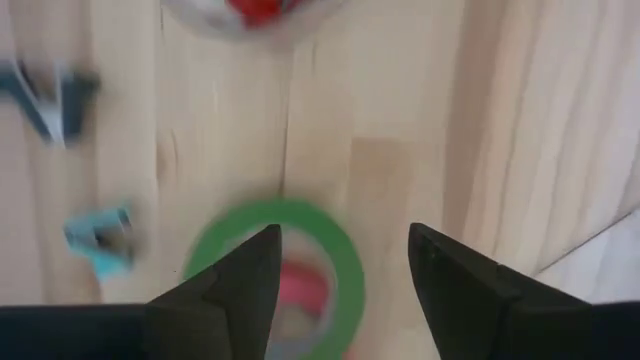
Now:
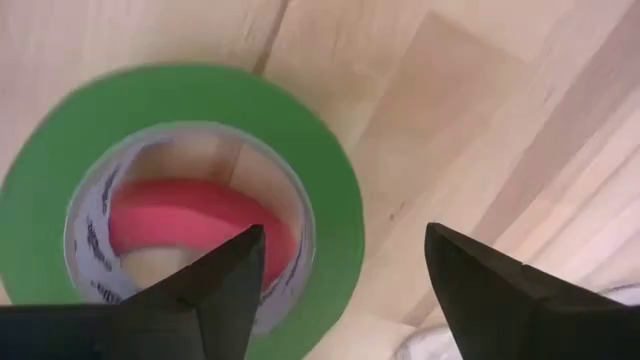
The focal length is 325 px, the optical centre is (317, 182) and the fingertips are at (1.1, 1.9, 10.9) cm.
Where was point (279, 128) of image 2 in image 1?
[299, 218]
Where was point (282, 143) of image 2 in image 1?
[303, 225]
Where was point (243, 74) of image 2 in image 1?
[275, 197]
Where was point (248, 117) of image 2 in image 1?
[283, 216]
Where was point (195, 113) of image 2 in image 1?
[259, 221]
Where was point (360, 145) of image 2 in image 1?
[347, 219]
